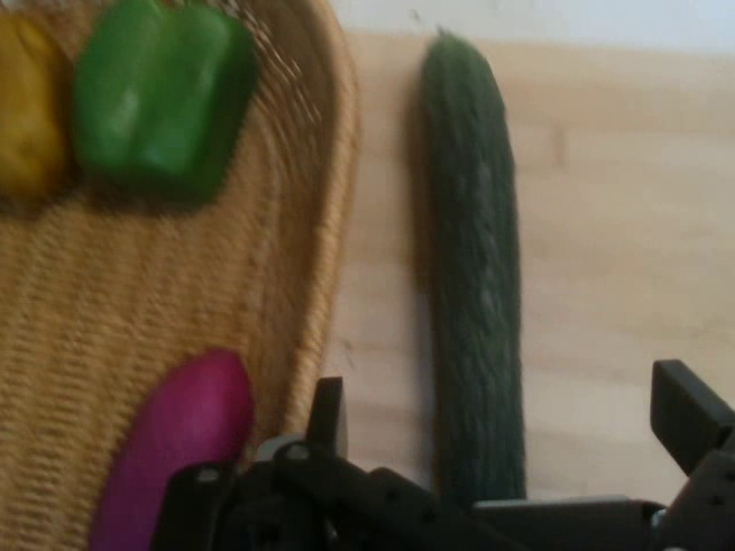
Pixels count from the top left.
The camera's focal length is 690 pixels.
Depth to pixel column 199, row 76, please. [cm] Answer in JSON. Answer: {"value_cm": 29.6}
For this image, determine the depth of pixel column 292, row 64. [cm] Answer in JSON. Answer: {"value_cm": 32.2}
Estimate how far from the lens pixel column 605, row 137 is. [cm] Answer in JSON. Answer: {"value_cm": 32.8}
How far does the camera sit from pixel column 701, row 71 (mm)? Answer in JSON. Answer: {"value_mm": 333}
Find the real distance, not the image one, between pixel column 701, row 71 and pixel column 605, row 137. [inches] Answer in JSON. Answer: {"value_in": 2.2}
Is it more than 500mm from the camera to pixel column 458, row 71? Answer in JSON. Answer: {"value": false}
